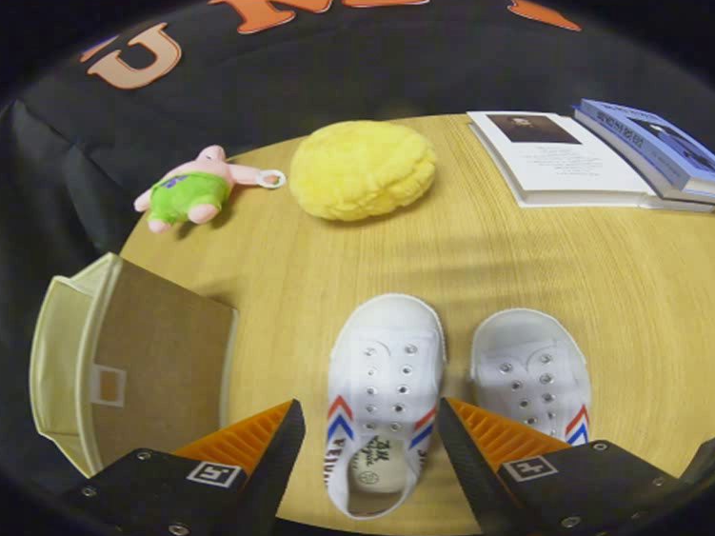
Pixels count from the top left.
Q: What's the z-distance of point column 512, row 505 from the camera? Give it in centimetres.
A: I'd say 5.1 centimetres.
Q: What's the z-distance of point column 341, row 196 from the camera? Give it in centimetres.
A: I'd say 28.6 centimetres.
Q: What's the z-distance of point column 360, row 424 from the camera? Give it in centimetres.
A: I'd say 18.1 centimetres.
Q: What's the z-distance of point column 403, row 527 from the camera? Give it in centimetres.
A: I'd say 15.7 centimetres.
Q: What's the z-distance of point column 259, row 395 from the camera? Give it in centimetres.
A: I'd say 26.2 centimetres.
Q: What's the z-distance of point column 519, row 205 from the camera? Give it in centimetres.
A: I'd say 29.2 centimetres.
